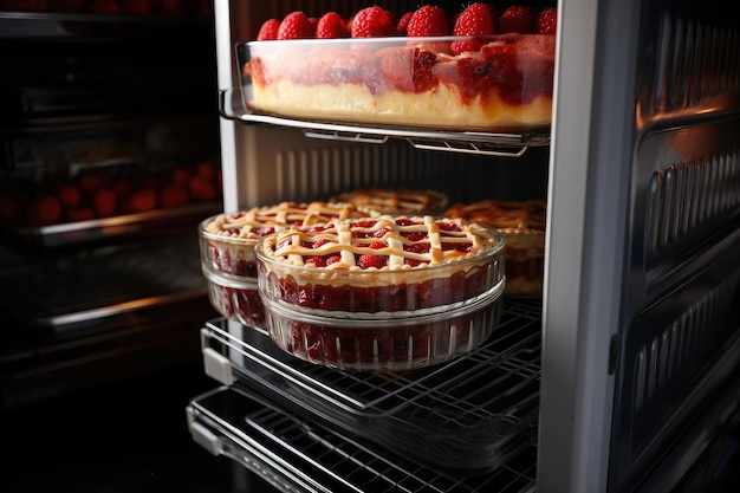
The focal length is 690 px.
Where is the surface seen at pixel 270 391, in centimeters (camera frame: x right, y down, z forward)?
(-13, 19, 89)

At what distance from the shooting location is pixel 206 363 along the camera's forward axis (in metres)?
0.95

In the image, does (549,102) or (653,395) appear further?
(653,395)

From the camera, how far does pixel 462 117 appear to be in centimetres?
71

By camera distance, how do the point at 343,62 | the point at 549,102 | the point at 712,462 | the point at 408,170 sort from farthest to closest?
the point at 408,170 → the point at 712,462 → the point at 343,62 → the point at 549,102

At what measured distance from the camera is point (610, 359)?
0.64m

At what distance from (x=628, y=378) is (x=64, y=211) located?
4.46ft

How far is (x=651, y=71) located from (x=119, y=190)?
1404mm

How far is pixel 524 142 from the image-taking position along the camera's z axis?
0.64m

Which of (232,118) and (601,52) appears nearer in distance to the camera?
(601,52)

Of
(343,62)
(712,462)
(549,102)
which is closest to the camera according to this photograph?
(549,102)

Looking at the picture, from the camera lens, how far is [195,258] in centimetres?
194

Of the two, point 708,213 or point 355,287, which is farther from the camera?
point 708,213

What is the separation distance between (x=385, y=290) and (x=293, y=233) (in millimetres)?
168

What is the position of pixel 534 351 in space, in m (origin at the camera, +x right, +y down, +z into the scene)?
(0.21, 0.14, 0.89)

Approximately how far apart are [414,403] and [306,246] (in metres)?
0.21

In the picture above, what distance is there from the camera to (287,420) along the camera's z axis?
3.39ft

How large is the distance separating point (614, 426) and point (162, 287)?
137 cm

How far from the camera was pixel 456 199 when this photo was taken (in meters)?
1.30

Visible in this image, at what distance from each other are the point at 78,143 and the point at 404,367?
3.62 feet

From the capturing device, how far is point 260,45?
85cm

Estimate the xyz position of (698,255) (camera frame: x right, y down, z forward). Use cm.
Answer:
(39, 1, 83)

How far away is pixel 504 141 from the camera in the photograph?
0.65 meters
